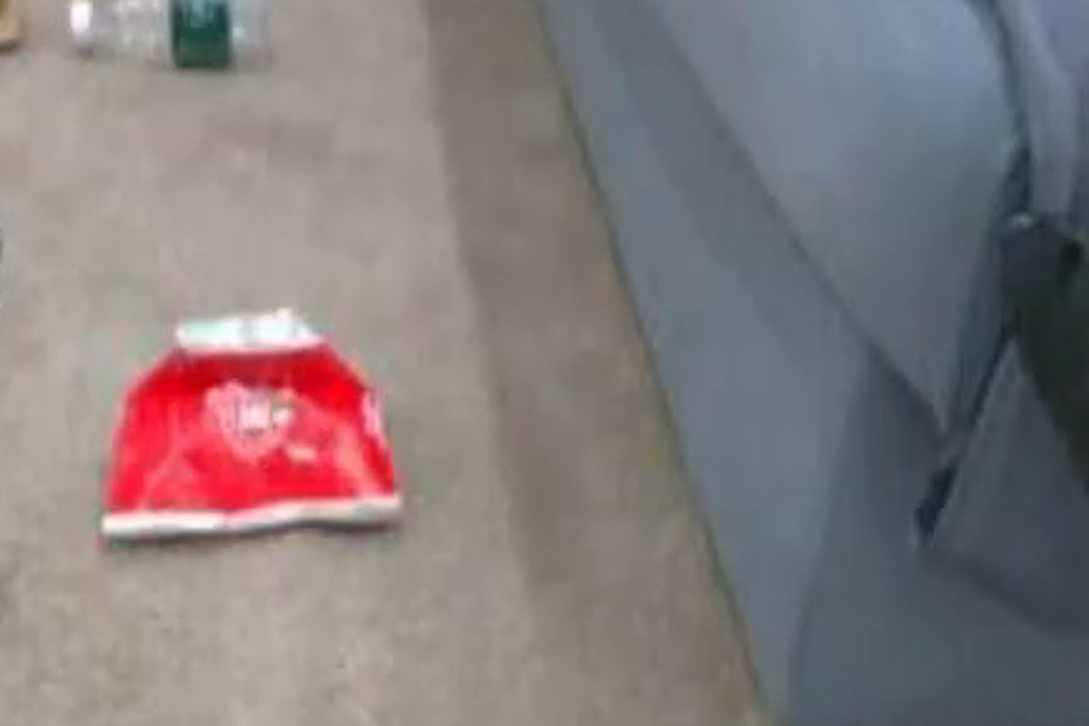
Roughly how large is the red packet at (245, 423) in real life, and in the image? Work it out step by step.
Actual span ≈ 15.0 cm
Edge pixels: (117, 431), (380, 416)
Apparent span = √((380 - 117)² + (431 - 416)²) = 263 px
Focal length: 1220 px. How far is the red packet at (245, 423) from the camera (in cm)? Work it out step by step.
Distance = focal length · actual span / apparent span = 1220 · 15.0 / 263 = 69.6 cm
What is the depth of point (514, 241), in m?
0.940
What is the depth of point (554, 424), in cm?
77.6
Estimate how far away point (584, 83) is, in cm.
103.9
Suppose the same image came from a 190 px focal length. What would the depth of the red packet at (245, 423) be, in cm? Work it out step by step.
Distance = focal length · actual span / apparent span = 190 · 15.0 / 263 = 10.8 cm
